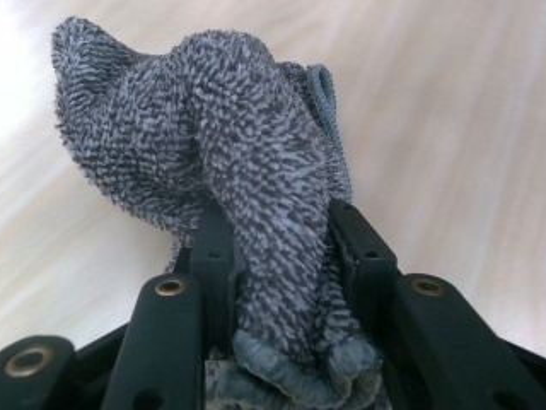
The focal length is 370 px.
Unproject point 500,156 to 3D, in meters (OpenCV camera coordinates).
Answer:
(0.125, -0.027, 0.216)

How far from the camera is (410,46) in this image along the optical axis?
0.245 meters

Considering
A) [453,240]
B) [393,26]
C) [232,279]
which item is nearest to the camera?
[232,279]

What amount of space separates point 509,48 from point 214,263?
10.99 inches

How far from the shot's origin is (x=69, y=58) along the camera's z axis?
0.093 metres

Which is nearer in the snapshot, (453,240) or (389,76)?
(453,240)

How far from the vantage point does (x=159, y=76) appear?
0.086 metres

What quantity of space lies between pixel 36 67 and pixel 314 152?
17.8 cm

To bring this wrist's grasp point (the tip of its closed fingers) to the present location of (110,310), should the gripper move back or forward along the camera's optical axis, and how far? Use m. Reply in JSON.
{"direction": "forward", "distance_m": 0.028}

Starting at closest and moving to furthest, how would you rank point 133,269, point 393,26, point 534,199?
point 133,269 → point 534,199 → point 393,26

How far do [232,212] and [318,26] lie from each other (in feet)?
0.657

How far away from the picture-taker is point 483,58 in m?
0.251

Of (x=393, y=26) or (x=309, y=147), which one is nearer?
(x=309, y=147)

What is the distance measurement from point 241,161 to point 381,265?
0.115 ft

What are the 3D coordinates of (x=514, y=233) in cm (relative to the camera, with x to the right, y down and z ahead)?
(11.9, 1.4, 19.4)

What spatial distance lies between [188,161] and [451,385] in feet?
0.218

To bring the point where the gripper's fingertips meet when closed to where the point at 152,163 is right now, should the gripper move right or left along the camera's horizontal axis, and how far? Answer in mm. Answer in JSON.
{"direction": "left", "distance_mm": 29}

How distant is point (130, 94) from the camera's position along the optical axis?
0.087 meters

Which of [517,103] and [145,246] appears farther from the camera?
[517,103]

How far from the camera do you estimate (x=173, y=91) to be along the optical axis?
84 millimetres

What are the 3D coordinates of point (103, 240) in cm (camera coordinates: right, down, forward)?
(-7.3, 1.5, 15.3)

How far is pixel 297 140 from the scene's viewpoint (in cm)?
8.3

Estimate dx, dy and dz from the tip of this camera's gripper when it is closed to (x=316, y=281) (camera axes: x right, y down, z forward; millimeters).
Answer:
(9, 8, -37)

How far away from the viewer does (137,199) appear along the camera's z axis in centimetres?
9.5

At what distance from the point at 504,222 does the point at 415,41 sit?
0.421 feet

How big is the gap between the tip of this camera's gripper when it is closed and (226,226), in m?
0.034

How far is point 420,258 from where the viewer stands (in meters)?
0.177
